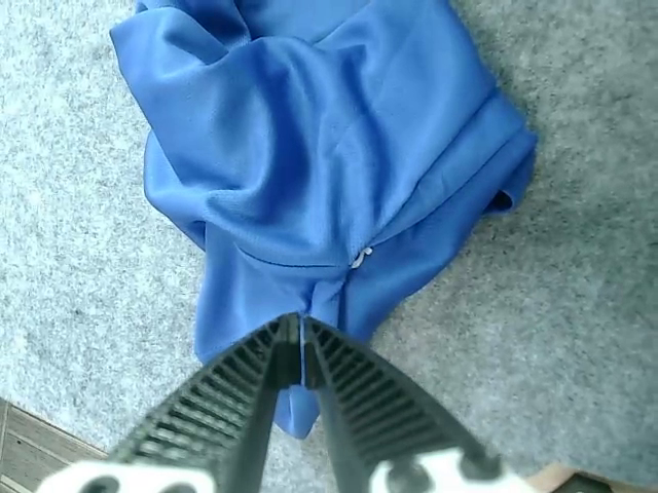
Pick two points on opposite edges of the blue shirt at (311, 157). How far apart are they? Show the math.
Physical span: about 16.0 cm
Opposite edges: (145, 194), (518, 112)
Apparent span = sqrt((518 - 145)^2 + (194 - 112)^2) = 382 px
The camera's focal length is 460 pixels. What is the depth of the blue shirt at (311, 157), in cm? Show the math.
Depth = focal length * physical span / apparent span = 460 * 16.0 / 382 = 19.3 cm
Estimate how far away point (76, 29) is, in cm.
28.4
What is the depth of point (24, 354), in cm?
30.7
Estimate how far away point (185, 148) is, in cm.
18.7
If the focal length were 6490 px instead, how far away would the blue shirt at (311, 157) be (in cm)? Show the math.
Depth = focal length * physical span / apparent span = 6490 * 16.0 / 382 = 271.8 cm
